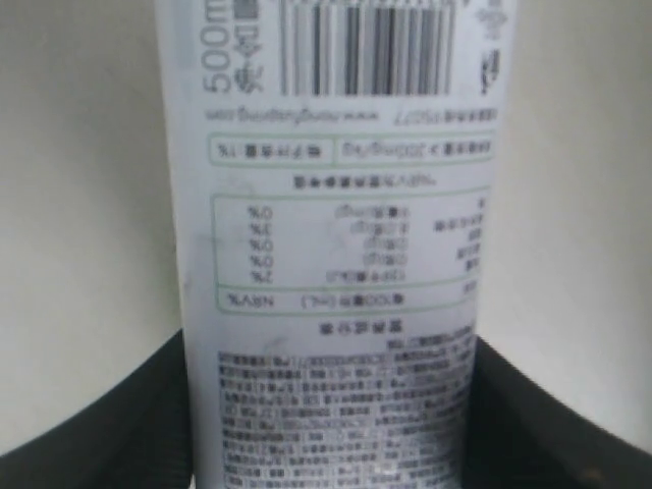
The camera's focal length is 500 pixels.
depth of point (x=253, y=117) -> 2.8 inches.
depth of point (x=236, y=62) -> 2.8 inches.
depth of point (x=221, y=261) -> 3.1 inches.
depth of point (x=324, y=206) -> 3.0 inches.
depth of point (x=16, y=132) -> 5.2 inches.
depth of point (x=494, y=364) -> 3.8 inches.
